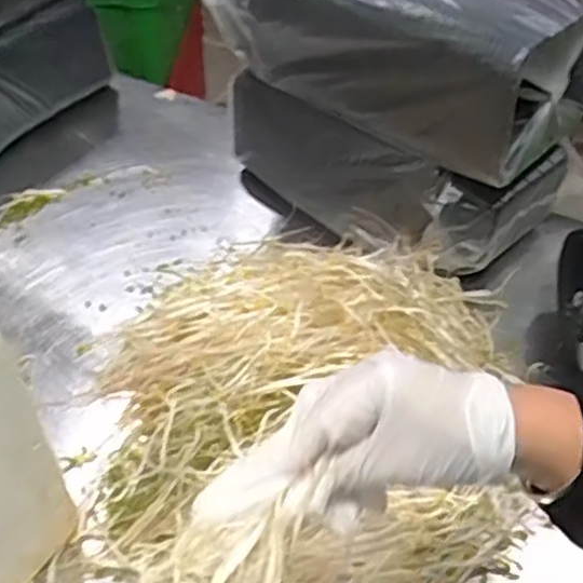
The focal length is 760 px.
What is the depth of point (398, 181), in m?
0.737
